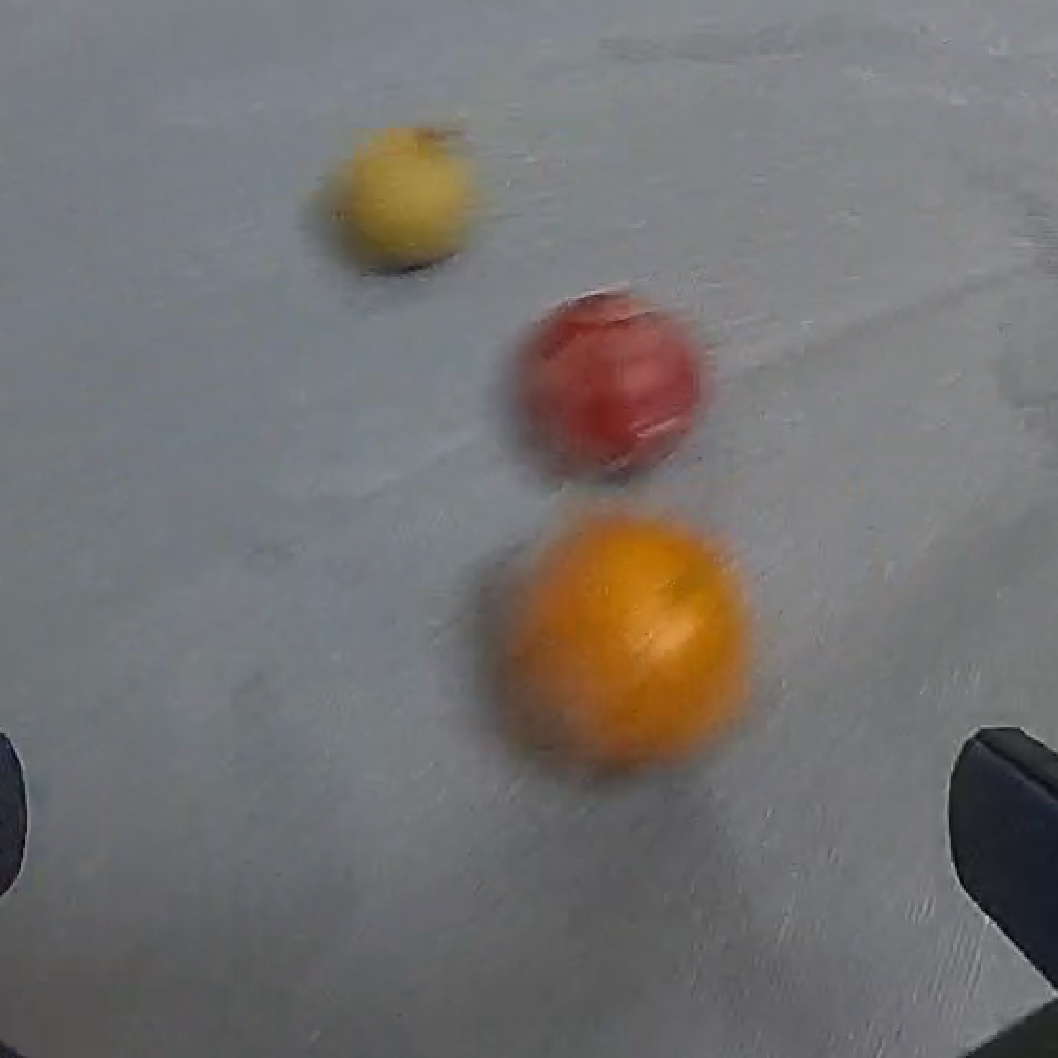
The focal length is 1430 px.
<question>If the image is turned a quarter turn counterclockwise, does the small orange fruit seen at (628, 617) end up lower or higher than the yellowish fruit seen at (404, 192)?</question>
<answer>higher</answer>
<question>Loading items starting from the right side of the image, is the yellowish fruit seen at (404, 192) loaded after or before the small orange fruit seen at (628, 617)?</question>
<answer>after</answer>
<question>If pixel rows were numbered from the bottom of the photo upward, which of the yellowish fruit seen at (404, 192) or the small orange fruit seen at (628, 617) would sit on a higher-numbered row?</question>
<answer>the yellowish fruit</answer>
